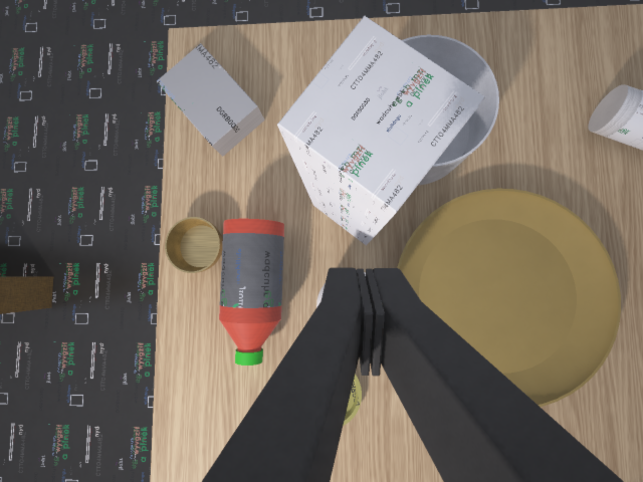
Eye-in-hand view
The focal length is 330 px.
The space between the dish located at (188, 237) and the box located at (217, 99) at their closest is 0.084 m.
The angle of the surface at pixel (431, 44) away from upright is 0 degrees.
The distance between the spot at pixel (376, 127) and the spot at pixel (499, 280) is 0.290 m.
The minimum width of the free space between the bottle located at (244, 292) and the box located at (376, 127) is 0.041 m.
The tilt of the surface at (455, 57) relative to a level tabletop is 90 degrees.
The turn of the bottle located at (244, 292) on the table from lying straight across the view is 89 degrees.
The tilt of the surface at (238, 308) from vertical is 83 degrees.
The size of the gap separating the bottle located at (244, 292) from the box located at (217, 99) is 0.092 m.
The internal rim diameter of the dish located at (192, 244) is 0.062 m.
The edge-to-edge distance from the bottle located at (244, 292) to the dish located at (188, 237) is 0.008 m.
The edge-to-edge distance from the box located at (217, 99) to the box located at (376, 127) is 0.118 m.
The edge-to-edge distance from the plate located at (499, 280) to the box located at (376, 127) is 0.032 m.
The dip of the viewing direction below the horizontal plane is 84 degrees.
